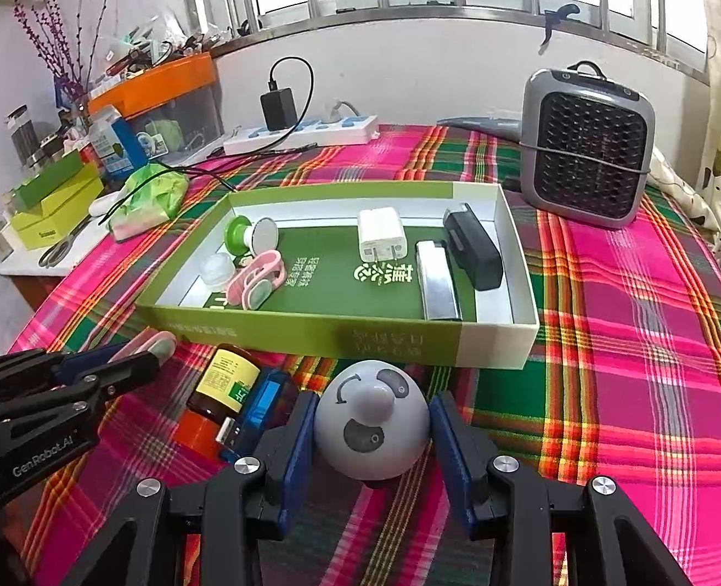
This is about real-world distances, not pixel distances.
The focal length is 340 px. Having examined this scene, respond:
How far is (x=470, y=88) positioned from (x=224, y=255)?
0.544 metres

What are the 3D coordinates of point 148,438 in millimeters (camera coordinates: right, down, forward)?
(-125, 82, 155)

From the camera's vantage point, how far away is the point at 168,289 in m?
0.221

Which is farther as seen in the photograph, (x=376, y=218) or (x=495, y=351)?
(x=376, y=218)

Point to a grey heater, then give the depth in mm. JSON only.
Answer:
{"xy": [586, 151], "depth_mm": 206}

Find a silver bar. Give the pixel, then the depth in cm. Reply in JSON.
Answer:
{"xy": [438, 288], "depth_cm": 19.7}

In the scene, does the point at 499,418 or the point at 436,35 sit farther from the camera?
the point at 436,35

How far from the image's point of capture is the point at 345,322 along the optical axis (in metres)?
0.157

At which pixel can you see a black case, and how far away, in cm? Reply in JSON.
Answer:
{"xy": [473, 249], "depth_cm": 19.5}

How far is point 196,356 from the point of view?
0.196 meters

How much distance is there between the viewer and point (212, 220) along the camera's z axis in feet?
0.883

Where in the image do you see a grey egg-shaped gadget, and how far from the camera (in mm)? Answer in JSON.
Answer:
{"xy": [372, 425], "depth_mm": 99}

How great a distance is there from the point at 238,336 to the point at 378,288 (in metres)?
0.092

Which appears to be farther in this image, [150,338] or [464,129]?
[464,129]

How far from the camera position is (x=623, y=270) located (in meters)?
0.203

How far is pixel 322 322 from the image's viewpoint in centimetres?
16.0

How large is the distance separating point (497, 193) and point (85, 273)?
0.458m

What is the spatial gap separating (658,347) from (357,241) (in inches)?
9.07

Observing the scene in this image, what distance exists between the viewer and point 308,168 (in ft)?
1.272

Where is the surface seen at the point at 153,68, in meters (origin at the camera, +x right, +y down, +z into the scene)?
(-0.393, -0.432, 0.441)

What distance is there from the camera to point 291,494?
0.231 feet
